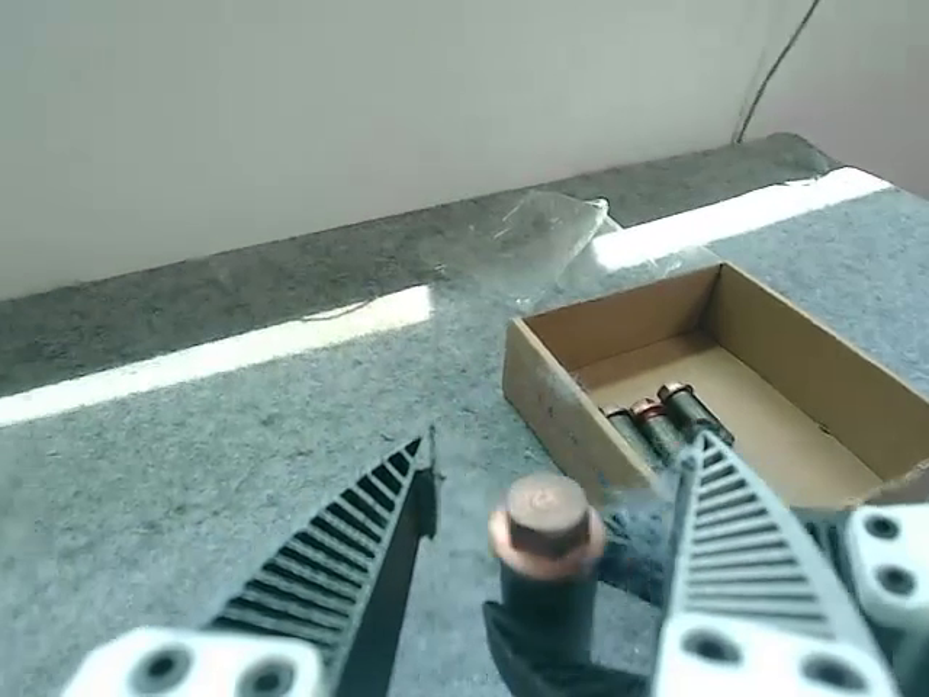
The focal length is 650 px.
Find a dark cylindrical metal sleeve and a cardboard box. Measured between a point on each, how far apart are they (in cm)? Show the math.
Dark cylindrical metal sleeve: pixel (688, 413), depth ≈ 33.7 cm
Cardboard box: pixel (823, 421), depth ≈ 35.3 cm
Offset across the image ≈ 7.8 cm
Depth offset = 35.3 − 33.7 = 1.6 cm
Straight-line distance = √(offset across the image² + depth offset²) = √(7.8² + 1.6²) = 8.0 cm
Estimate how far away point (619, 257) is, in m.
0.48
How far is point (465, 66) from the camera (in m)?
0.48
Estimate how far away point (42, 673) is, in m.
0.24
